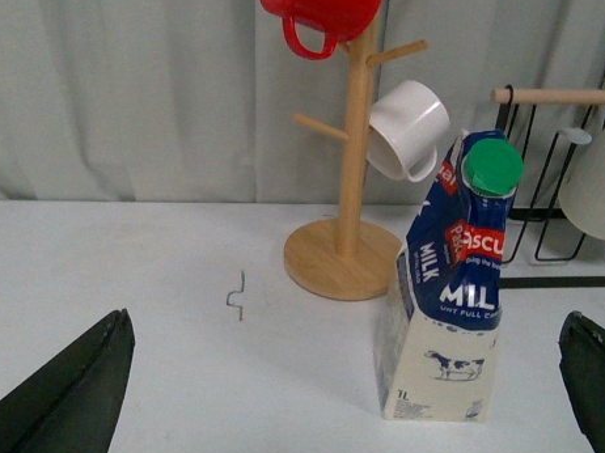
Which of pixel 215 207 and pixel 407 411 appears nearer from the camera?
pixel 407 411

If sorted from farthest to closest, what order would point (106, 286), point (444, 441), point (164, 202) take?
point (164, 202), point (106, 286), point (444, 441)

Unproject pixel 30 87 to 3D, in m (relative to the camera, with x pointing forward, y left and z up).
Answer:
(0.499, 0.267, 0.137)

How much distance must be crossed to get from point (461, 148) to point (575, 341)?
0.22 m

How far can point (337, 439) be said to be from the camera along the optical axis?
0.37m

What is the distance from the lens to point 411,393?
358 millimetres

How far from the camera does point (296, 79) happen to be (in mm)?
501

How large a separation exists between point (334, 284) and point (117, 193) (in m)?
0.29

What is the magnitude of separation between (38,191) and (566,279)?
578 millimetres

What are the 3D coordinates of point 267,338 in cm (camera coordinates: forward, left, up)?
(44.4, 2.9, -9.4)

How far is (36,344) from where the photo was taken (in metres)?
0.43

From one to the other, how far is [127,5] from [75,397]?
17.90 inches

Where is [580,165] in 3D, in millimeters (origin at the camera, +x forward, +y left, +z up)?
(459, -243, 53)

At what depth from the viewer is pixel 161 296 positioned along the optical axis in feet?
1.58

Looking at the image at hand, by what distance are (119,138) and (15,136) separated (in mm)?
110

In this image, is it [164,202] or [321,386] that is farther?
[164,202]

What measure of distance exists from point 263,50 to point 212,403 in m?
0.31

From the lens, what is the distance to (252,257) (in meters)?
0.54

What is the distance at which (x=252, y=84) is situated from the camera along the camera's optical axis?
0.52 m

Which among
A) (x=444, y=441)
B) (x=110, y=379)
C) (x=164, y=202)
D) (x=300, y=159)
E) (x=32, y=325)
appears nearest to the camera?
(x=110, y=379)

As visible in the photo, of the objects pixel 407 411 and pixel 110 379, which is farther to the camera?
pixel 407 411

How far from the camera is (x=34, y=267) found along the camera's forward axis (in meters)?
0.51

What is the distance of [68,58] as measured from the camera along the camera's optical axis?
489 millimetres
